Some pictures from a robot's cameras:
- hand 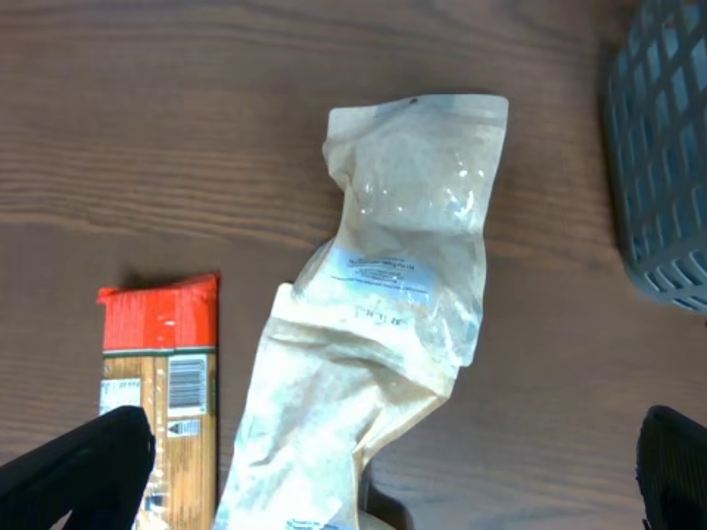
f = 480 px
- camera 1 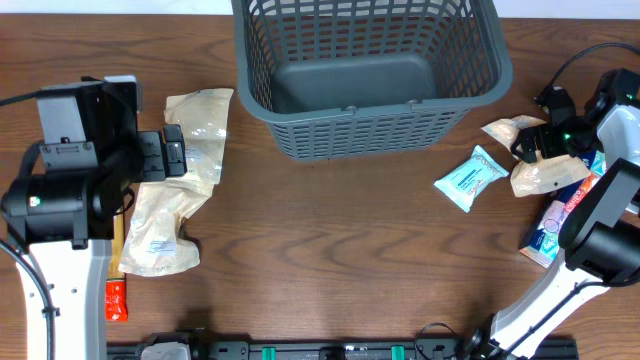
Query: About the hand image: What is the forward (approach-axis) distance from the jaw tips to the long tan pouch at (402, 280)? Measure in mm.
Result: 224
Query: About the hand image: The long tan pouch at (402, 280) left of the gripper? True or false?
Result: false
